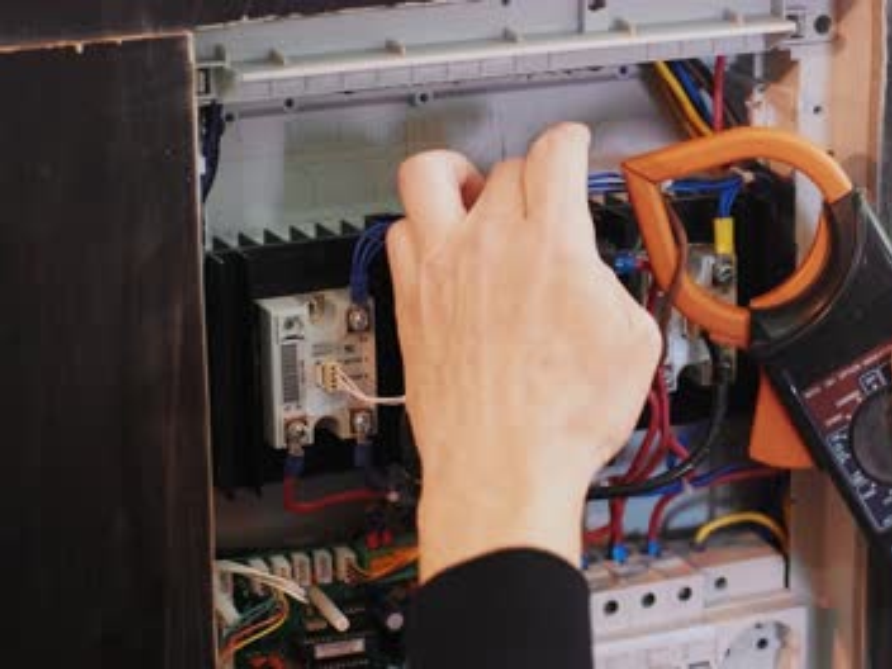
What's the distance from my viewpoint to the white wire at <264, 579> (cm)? ~131.0 centimeters
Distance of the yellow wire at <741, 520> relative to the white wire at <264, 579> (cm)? ~24.7 centimeters
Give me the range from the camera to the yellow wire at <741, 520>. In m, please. ~1.443 meters
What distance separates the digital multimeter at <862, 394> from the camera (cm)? ~128.4 centimeters
